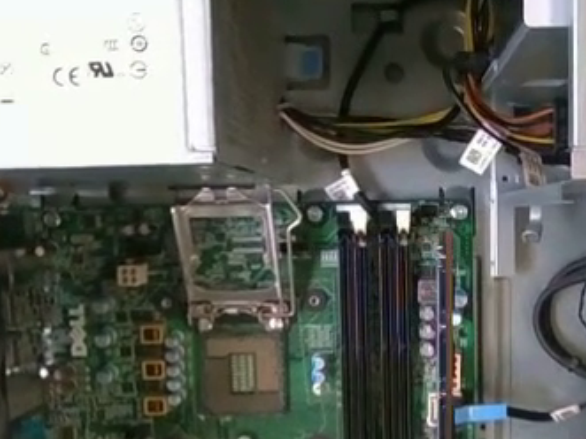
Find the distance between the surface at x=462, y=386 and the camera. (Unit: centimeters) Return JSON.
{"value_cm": 34.8}
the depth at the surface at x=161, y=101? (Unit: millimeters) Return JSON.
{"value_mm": 217}
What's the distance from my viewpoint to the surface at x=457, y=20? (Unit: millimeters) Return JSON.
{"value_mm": 354}
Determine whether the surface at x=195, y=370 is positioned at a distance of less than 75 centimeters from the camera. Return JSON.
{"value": true}
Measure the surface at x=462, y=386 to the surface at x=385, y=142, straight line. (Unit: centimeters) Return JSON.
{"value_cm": 13.1}
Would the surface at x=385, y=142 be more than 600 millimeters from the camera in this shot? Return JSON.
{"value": false}
